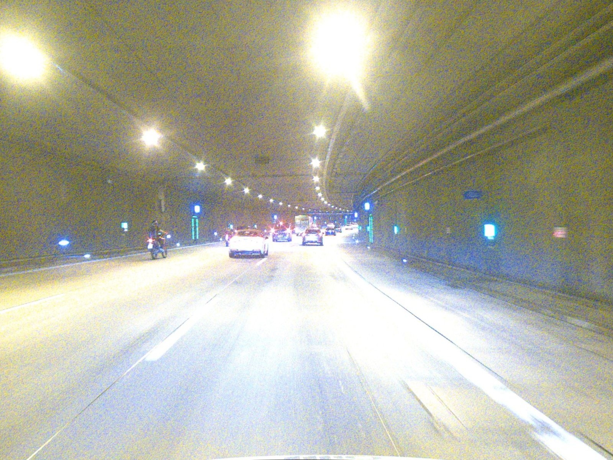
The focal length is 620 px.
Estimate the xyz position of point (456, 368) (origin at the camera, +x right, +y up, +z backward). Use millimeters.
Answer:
(1657, -1455, -6838)

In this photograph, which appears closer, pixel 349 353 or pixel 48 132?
pixel 349 353

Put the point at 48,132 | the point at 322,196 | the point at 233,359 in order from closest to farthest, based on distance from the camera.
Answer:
1. the point at 233,359
2. the point at 48,132
3. the point at 322,196

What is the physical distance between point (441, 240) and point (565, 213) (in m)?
11.5

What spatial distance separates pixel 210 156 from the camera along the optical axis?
31.7 metres

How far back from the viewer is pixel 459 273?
19.7m

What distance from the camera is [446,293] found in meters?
15.0

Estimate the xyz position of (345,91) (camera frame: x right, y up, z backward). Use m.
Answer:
(1.08, 3.71, -17.35)

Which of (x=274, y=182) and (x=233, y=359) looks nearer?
(x=233, y=359)

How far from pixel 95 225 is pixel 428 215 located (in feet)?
54.9

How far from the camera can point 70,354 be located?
7.27 meters

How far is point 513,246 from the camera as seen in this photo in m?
16.1

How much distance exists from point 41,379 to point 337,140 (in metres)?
22.2

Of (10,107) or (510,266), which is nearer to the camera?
(510,266)

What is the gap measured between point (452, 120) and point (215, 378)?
48.4 feet

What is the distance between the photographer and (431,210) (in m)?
26.1

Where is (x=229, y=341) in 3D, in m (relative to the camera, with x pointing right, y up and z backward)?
(-1.03, -1.42, -8.27)

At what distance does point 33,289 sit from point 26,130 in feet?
31.0

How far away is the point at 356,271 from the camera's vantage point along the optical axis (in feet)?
71.9

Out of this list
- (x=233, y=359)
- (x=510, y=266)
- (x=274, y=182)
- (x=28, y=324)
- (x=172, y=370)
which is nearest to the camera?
(x=172, y=370)

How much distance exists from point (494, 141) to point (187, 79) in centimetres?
863

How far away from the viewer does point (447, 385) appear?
20.7 feet

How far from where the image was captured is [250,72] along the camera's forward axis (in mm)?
14987
